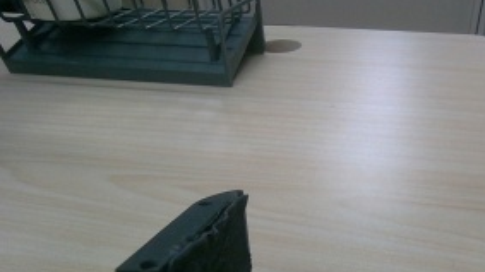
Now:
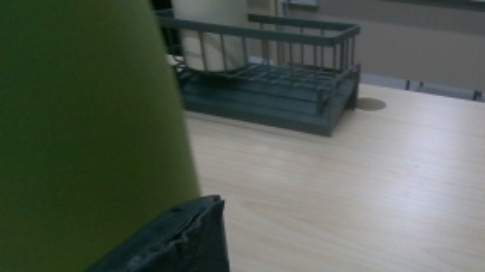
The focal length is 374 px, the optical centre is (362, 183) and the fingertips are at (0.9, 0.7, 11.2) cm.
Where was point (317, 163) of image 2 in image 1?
[217, 119]
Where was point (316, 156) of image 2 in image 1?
[214, 111]
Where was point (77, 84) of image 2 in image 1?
out of view
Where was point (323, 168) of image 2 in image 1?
[224, 124]
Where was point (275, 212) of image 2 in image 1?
[153, 184]
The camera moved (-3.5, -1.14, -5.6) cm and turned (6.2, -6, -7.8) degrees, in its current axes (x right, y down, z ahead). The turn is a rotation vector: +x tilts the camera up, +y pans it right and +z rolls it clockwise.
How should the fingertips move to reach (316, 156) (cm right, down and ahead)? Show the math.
Same point in image 1: (214, 111)
Lens distortion: small
Corrected for the turn = (214, 111) rotated by (-6.2, 6, 7.8) degrees = (267, 138)
Disparity in x = 267 - 316 = -49 px
Pixels from centre = 267 - 362 = -95 px
Depth = (focal length × move right - pixels from centre × move ahead) / disparity = (374 × (-3.5) - (-95) × (-5.6)) / (-49) = (-1309 - 532) / (-49) = -1841 / (-49) = 37.6 cm
Right of the camera = (x - centre x) × depth / focal length = (316 - 362) × 37.6 / 374 = -4.6 cm
Down from the camera = (y - centre y) × depth / focal length = (156 - 183) × 37.6 / 374 = -2.7 cm
Offset = (right, down, depth) - fingertips = (-4.6, -2.7, 37.6) - (0.9, 0.7, 11.2) = (-5.5, -3.4, 26.4) cm
Is that point where the fingertips would close? no
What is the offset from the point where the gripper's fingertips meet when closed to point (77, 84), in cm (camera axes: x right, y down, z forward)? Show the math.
Same point in image 1: out of view, so can't triangulate
Depth by eye ≈ 8.1 cm
Right of the camera = (x - centre x) × depth / focal length = (77 - 362) × 8.1 / 374 = -6.2 cm
Down from the camera = (y - centre y) × depth / focal length = (84 - 183) × 8.1 / 374 = -2.1 cm
Offset = (right, down, depth) - fingertips = (-6.2, -2.1, 8.1) - (0.9, 0.7, 11.2) = (-7.1, -2.8, -3.1) cm
Is that point where the fingertips would close? no
